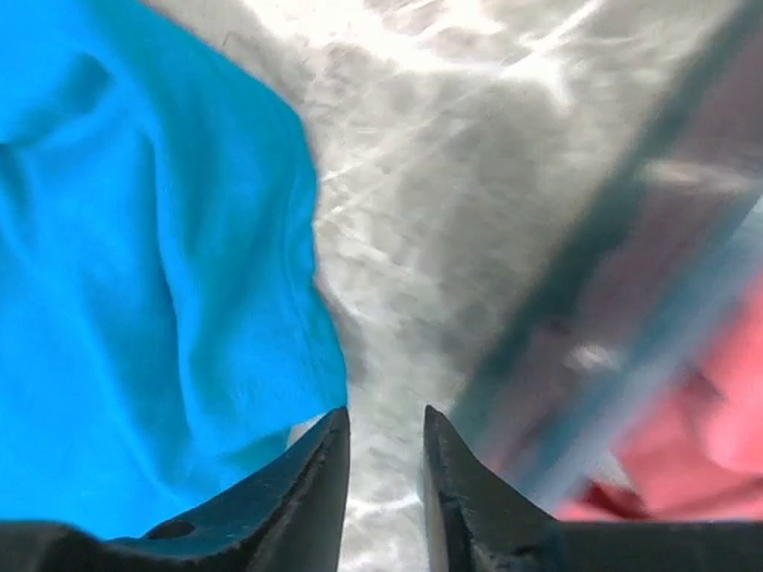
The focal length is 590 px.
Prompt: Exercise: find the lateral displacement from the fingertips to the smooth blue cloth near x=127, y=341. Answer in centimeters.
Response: 8.1 centimetres left

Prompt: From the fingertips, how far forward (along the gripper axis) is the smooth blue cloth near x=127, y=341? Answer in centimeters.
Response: 3.6 centimetres

